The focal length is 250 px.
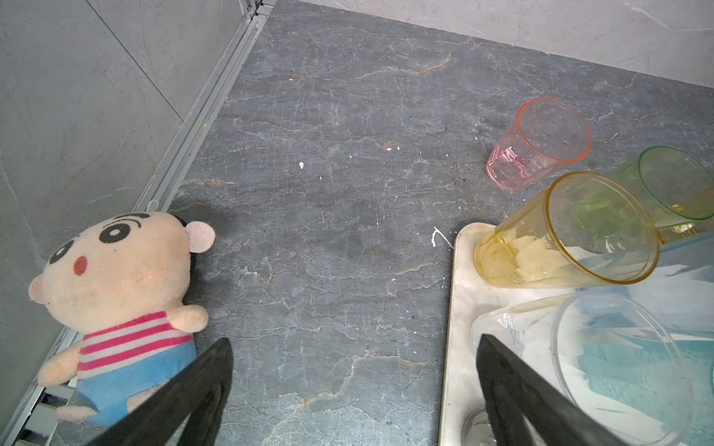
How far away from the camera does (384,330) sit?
0.928 feet

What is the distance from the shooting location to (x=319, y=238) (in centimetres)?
31.6

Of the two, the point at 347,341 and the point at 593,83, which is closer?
the point at 347,341

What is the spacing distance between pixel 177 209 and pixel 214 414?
0.308m

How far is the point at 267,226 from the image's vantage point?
1.047ft

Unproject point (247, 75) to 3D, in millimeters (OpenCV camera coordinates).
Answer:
(-176, -210, 404)

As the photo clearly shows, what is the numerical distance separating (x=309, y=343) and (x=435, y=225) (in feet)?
0.669

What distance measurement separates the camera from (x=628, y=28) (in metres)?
0.419

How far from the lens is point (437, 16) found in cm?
45.8

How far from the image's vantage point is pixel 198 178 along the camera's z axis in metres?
0.338

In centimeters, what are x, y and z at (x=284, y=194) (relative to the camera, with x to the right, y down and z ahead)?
(-9.7, -2.5, 33.5)

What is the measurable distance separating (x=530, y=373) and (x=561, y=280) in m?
0.167

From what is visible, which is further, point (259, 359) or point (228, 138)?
point (228, 138)

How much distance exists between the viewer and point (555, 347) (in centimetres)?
15.3

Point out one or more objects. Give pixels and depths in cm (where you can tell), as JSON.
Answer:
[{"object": "clear tumbler", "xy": [617, 367]}, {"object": "plush doll", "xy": [115, 277], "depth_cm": 20.9}, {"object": "tall amber tumbler", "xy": [560, 231]}]

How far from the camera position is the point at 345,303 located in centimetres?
29.1

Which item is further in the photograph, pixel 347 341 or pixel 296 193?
pixel 296 193

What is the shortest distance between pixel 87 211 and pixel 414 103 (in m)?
0.468
